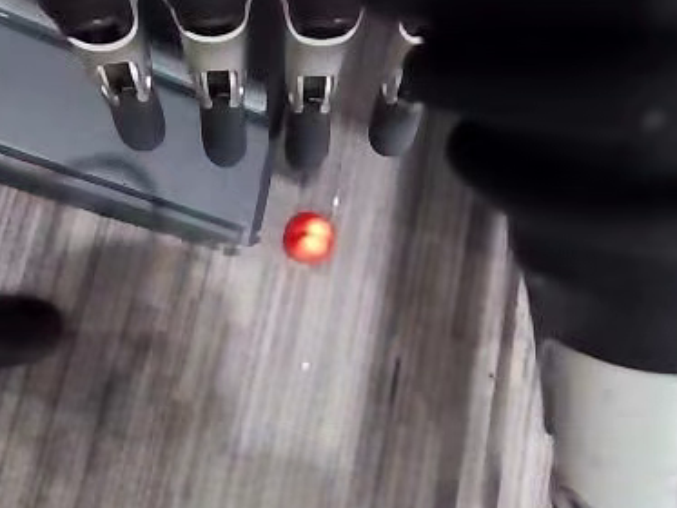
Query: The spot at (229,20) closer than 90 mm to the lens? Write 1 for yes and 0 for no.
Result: 0
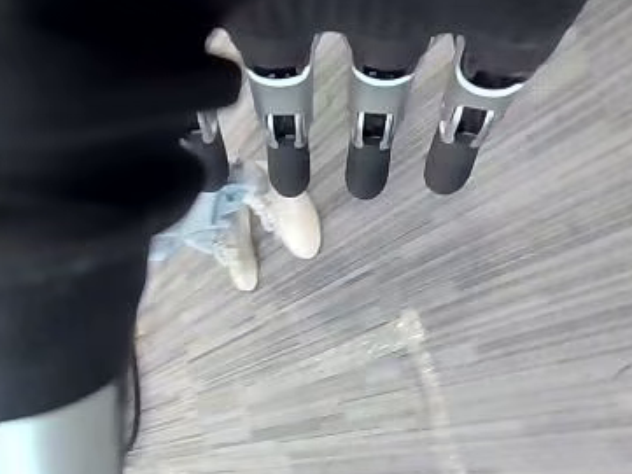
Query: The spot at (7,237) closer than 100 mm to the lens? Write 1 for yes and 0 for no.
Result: 1
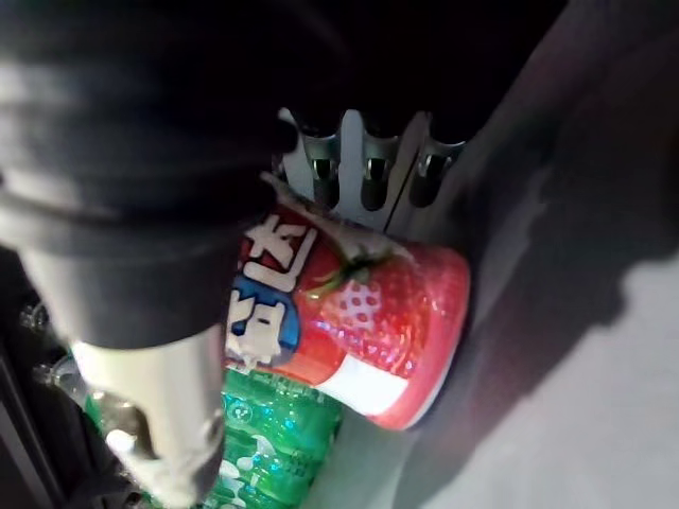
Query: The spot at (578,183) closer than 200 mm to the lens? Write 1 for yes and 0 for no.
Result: 1
